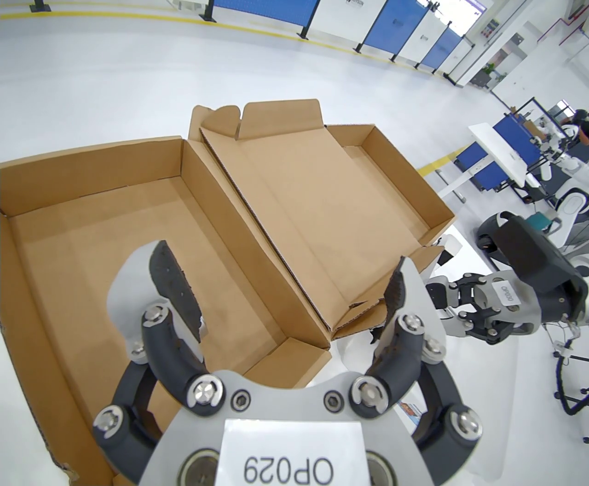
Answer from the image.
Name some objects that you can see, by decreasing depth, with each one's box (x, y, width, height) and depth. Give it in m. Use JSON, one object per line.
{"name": "white partition panel", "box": [438, 39, 34, 35], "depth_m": 4.870}
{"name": "blue partition panel", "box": [421, 28, 41, 41], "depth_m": 4.433}
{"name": "white partition panel", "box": [398, 11, 48, 51], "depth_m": 4.003}
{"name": "blue partition panel", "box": [364, 0, 63, 54], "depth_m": 3.388}
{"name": "white partition panel", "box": [310, 0, 76, 43], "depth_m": 3.010}
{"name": "blue partition panel", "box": [214, 0, 103, 26], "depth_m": 2.551}
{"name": "blue partition panel", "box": [457, 115, 84, 75], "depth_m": 2.280}
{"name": "white table", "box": [438, 123, 89, 75], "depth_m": 1.659}
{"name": "open cardboard box", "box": [189, 99, 265, 238], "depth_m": 0.363}
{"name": "open cardboard box", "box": [0, 107, 451, 378], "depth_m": 0.239}

